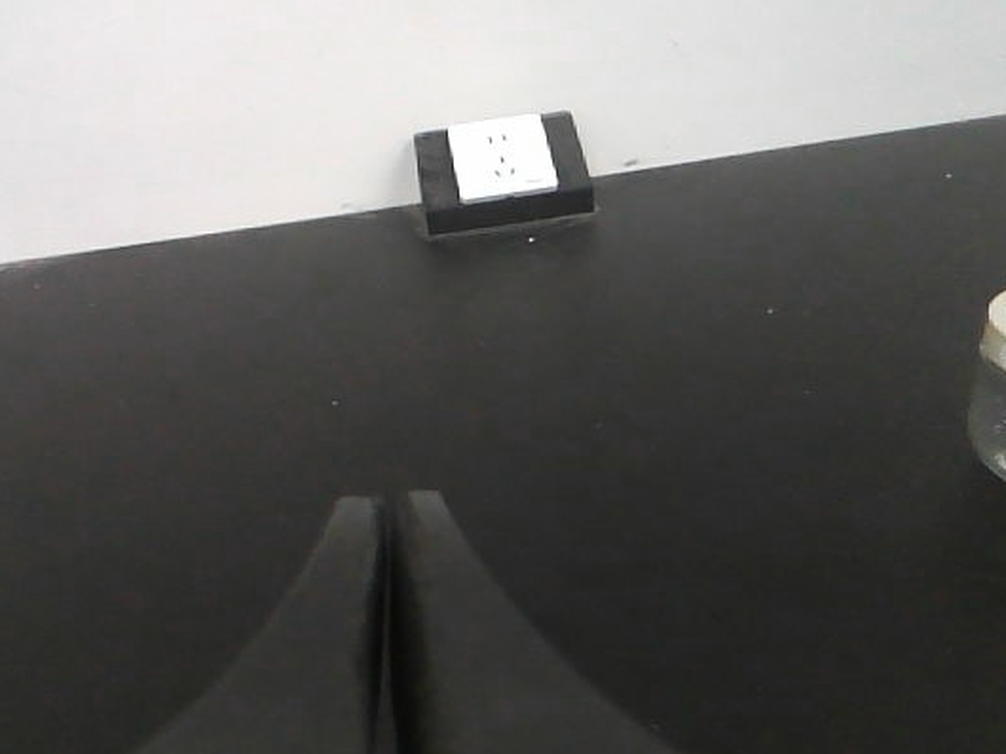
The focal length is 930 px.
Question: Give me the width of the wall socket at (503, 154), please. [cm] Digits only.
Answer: 8.7

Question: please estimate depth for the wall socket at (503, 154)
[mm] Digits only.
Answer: 828

